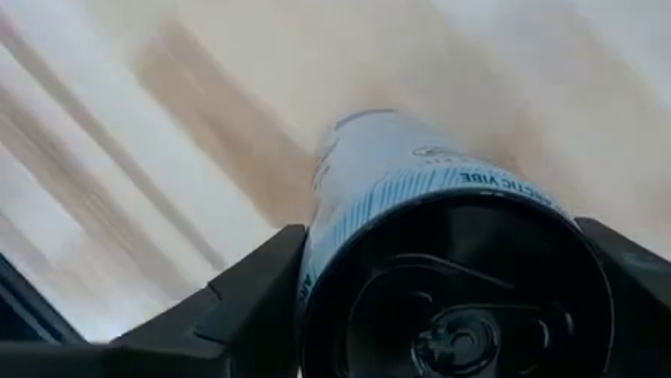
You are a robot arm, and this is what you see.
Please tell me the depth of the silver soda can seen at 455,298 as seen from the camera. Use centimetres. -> 8.2 cm
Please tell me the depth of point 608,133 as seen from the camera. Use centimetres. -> 20.8 cm
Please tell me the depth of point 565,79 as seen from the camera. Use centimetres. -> 20.6 cm
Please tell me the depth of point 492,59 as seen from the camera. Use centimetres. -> 21.2 cm
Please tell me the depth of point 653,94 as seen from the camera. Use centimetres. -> 19.9 cm
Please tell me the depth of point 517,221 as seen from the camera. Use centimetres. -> 7.9 cm
